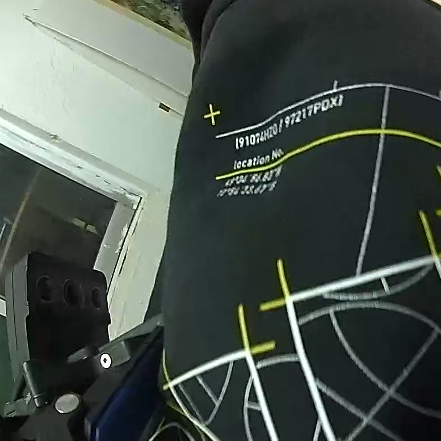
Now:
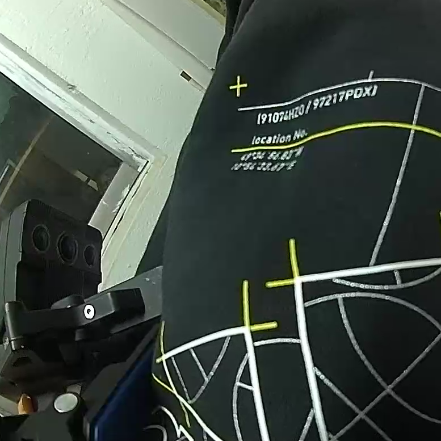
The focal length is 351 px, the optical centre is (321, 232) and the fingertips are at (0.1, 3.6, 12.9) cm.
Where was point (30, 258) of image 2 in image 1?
[38, 310]
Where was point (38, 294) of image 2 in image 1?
[51, 345]
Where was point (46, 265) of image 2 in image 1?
[54, 315]
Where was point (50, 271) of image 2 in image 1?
[59, 321]
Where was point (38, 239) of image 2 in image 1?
[43, 290]
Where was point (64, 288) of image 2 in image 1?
[77, 338]
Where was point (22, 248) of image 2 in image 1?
[28, 302]
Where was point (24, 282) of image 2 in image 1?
[35, 334]
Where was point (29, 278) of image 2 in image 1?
[39, 330]
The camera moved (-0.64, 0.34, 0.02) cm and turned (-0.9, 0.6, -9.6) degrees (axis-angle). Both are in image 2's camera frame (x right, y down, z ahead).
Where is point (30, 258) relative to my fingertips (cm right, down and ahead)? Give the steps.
Same point in image 1: (38, 310)
Lens distortion: too large to triangulate
Depth by eye ~ 14.7 cm
Right of the camera ~ -16.5 cm
Down from the camera ~ 1.5 cm
Offset = (right, down, depth) - fingertips = (-16.5, 1.5, 14.7) - (0.1, 3.6, 12.9) = (-16.6, -2.1, 1.8) cm
Between the fingers? no
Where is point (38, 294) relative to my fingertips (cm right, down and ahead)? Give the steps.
Same point in image 1: (51, 345)
Lens distortion: too large to triangulate
Depth by eye ~ 14.8 cm
Right of the camera ~ -16.1 cm
Down from the camera ~ 3.5 cm
Offset = (right, down, depth) - fingertips = (-16.1, 3.5, 14.8) - (0.1, 3.6, 12.9) = (-16.2, -0.1, 1.9) cm
Between the fingers? no
